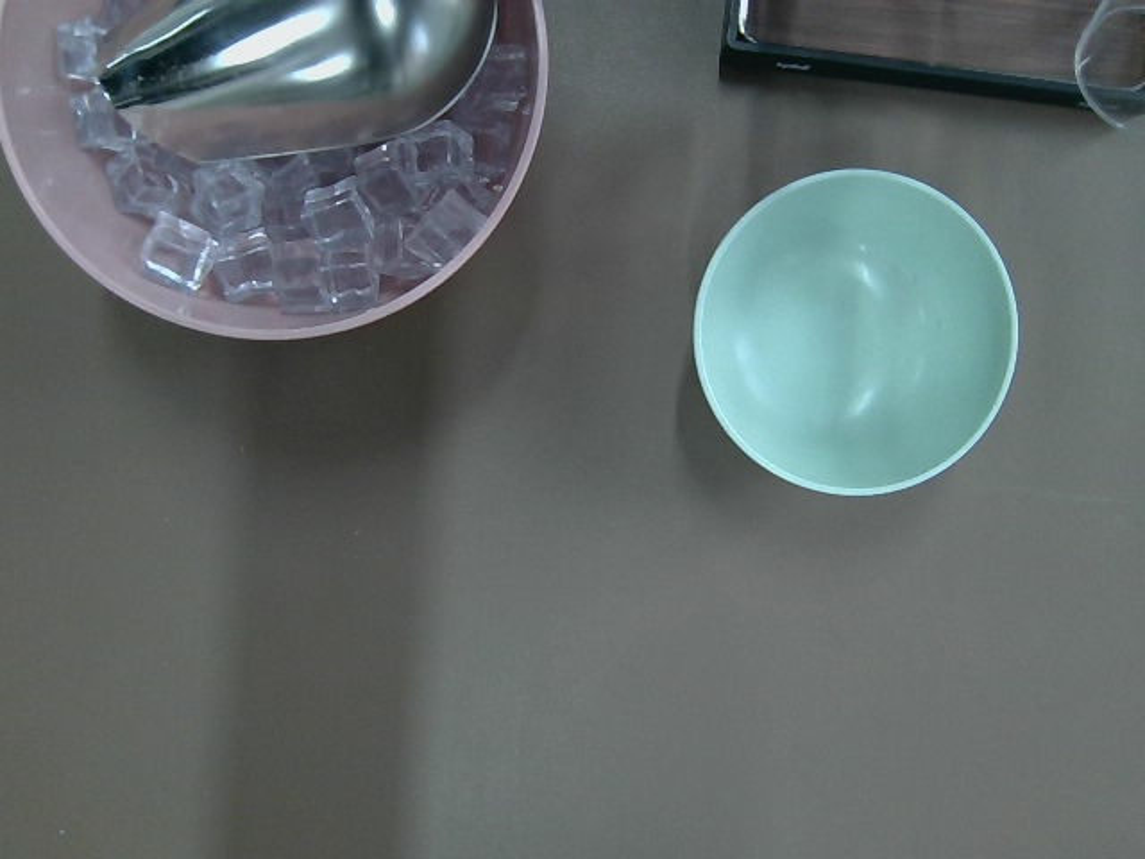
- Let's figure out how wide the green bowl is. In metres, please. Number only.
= 0.136
